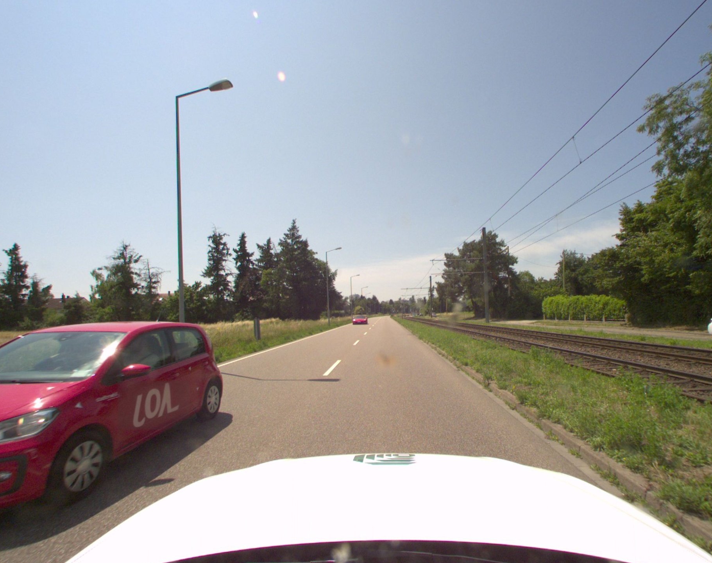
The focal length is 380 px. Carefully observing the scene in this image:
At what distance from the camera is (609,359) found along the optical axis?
33.8 feet

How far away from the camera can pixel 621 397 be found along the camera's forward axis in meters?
4.55

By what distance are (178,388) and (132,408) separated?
85 cm

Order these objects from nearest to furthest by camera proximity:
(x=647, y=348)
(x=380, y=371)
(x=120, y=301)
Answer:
1. (x=380, y=371)
2. (x=647, y=348)
3. (x=120, y=301)

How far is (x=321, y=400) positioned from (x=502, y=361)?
3982mm

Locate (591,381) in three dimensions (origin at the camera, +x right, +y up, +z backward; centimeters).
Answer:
(397, -166, -603)

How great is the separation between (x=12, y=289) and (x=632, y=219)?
358ft

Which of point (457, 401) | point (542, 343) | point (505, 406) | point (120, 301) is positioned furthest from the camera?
point (120, 301)

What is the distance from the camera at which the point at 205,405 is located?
538cm

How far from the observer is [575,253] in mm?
60428

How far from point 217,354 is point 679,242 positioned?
28.0 meters

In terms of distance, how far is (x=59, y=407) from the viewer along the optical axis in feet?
12.3

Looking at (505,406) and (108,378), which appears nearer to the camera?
(108,378)

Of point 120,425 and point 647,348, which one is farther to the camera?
point 647,348

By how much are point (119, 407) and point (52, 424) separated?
1.66 feet

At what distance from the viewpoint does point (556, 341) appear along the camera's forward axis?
56.4ft

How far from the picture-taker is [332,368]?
10.6 m

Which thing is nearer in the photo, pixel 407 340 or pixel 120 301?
pixel 407 340

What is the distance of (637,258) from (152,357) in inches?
1191

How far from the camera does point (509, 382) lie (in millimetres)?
6758

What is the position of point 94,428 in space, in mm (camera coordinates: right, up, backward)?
(-2420, -1354, -3600)

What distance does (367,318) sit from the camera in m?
53.4

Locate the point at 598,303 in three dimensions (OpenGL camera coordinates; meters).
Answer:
(21.95, -2.02, -32.83)
